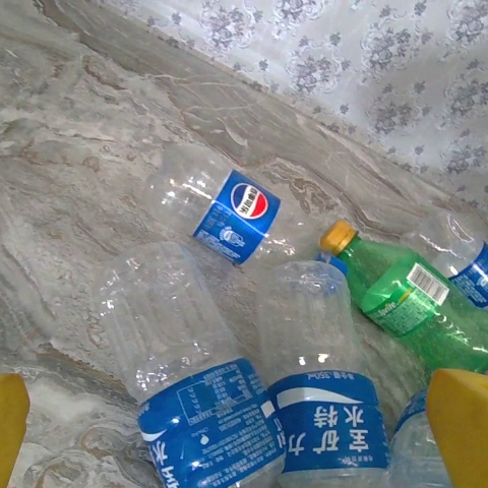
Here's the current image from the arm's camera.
**Suppose the yellow cap at column 340, row 234 gets flicked horizontally so it crosses the whole picture before leaving. Does it go right or left?**
left

**When the blue label at column 210, row 429 is pulled away from the green bottle at column 399, row 290, which side of the blue label at column 210, row 429 goes first, left or right?**
left

**Someone behind the camera is looking at the Pepsi-labelled bottle at column 204, row 198. Which way should they turn their head to see the green bottle at column 399, row 290, left or right?**
right

**If the image were flipped so that left becomes right, which side of the yellow cap at column 340, row 234 would the blue label at column 210, row 429 be on, left or right?**
right

